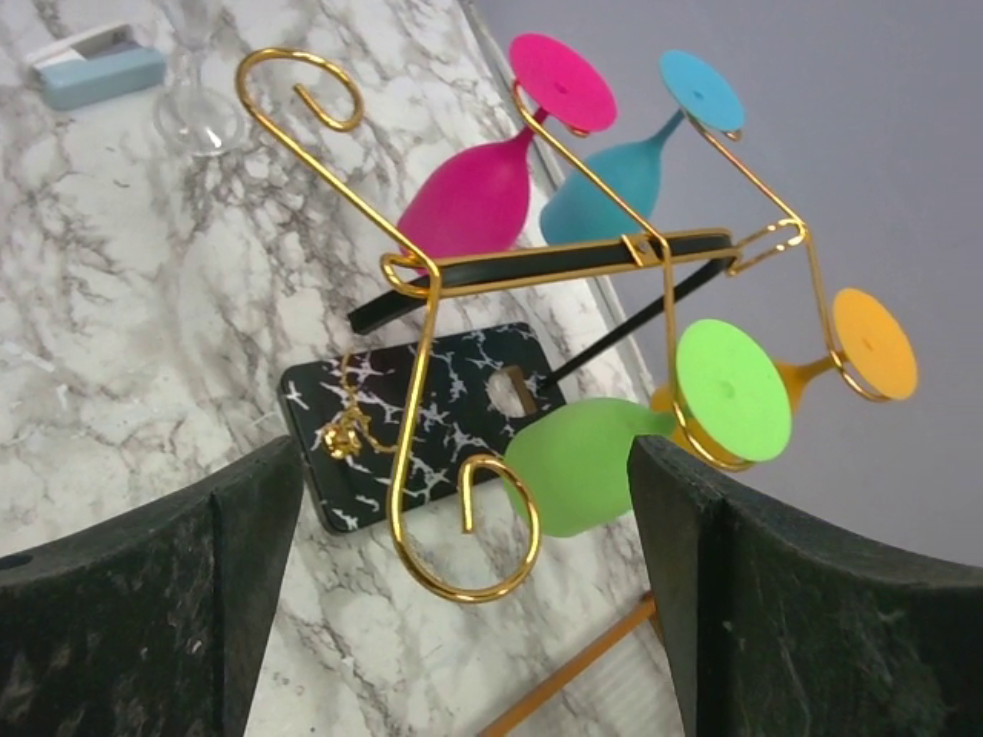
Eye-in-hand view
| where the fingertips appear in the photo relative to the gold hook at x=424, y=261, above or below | below |
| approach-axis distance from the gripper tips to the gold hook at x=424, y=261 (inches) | 4.5 |
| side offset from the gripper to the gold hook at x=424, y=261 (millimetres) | left by 20 |
